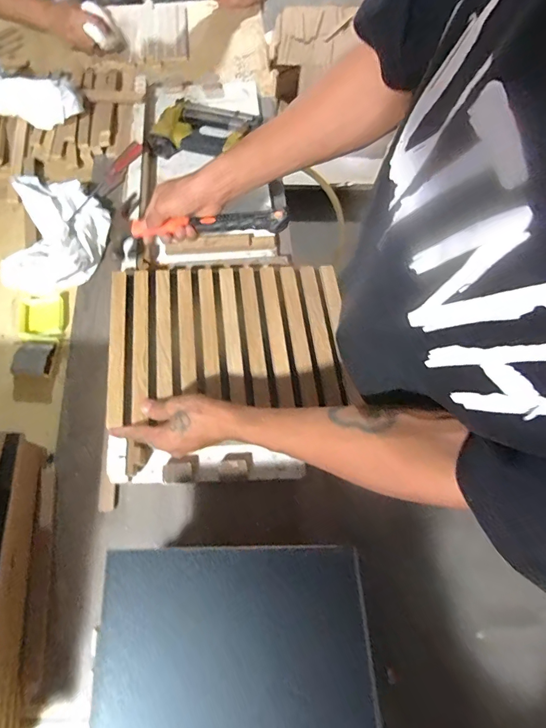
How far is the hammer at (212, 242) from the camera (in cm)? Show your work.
Opposite edges: (113, 245), (287, 232)
Physical span across the view: about 24.8 cm
Span in the image = sqrt((287 - 113)^2 + (245 - 232)^2) = 174 px
Focal length: about 390 px
Distance = focal length * physical span / span in the image = 390 * 24.8 / 174 = 55.6 cm
